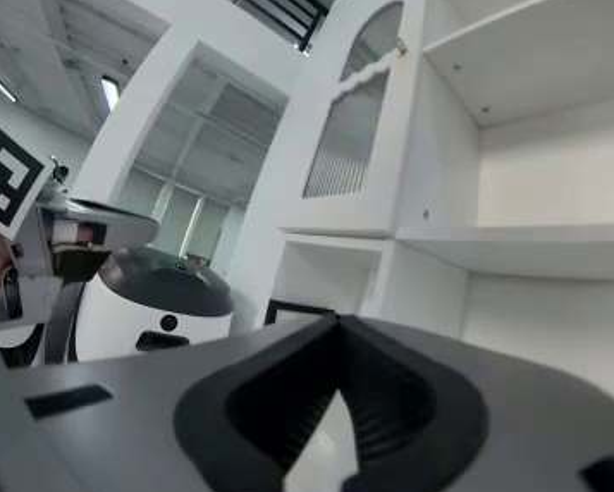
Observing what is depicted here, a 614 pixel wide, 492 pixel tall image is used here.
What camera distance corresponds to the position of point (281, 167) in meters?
1.39

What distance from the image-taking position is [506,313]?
14.01 inches

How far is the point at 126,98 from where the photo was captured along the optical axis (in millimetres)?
1191

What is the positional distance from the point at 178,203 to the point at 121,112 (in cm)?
422.1

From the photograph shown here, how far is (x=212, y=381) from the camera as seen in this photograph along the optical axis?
7.0 centimetres

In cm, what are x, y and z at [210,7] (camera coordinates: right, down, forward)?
(-77.3, -164.9, 133.7)

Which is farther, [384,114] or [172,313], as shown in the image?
[172,313]

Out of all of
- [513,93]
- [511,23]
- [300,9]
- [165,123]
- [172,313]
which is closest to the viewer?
[511,23]

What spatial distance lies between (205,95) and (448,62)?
2.52 meters

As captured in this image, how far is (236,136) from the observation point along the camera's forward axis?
2.98m

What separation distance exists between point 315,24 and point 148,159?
360.9cm

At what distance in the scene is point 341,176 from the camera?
1.308 feet

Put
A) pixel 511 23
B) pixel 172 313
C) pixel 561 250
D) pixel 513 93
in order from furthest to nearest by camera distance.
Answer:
1. pixel 172 313
2. pixel 513 93
3. pixel 511 23
4. pixel 561 250

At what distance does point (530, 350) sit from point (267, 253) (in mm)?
1016

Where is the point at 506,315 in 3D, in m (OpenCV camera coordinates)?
(0.316, 0.130, 0.355)

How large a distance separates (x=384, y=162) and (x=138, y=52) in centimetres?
300.8

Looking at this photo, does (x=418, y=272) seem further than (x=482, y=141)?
No

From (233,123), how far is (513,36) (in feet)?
9.78

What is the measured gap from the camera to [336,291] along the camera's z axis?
597 millimetres

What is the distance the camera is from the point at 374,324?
10.8 cm

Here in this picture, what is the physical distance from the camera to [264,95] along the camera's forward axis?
1.85m

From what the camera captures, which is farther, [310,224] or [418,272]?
[310,224]

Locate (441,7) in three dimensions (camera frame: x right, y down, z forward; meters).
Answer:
(0.281, -0.501, 0.355)
